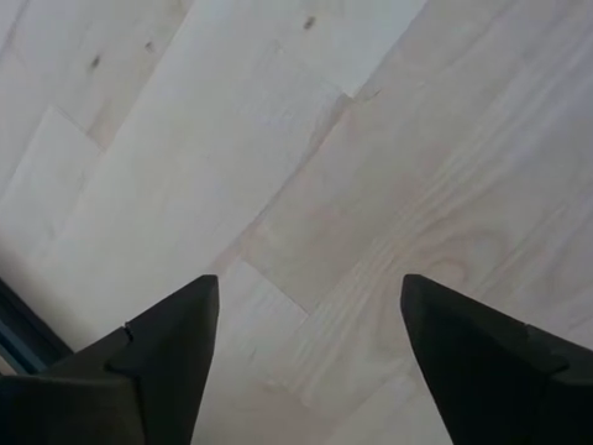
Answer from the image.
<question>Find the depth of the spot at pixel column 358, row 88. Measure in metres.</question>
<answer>Its depth is about 0.180 metres.</answer>
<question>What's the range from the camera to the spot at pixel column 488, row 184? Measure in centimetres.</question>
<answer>Looks like 17.1 centimetres.</answer>
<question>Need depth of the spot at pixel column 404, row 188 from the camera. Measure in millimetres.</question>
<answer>179 millimetres or so.</answer>
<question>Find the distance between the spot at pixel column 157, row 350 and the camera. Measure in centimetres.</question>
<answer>The camera is 6.4 centimetres from the spot at pixel column 157, row 350.</answer>
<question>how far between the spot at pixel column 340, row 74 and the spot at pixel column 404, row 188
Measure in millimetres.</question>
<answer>Best guess: 58 millimetres.</answer>
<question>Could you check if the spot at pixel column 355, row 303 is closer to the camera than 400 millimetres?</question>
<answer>Yes</answer>
